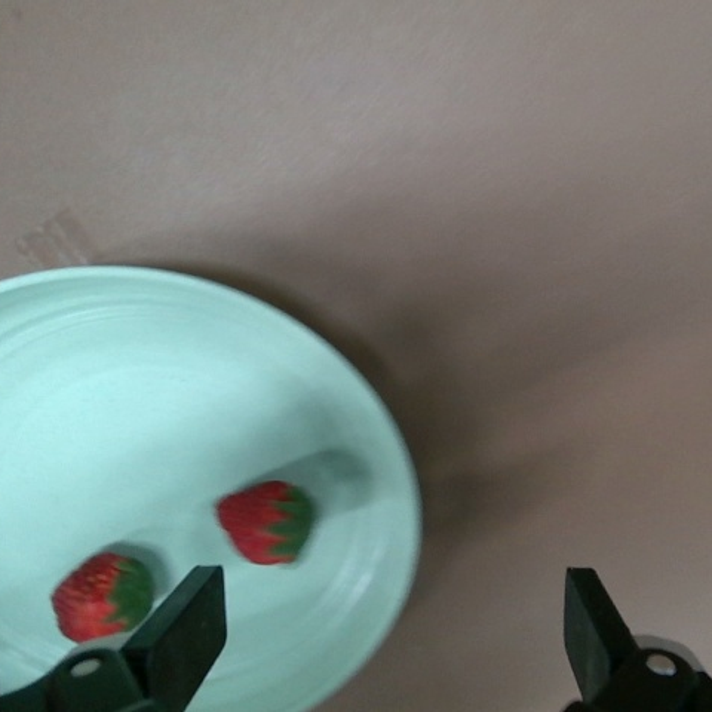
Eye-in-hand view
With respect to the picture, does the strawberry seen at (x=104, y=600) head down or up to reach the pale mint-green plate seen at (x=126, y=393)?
up
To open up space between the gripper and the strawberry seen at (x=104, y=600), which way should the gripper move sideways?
right
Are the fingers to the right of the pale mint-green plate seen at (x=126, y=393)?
yes
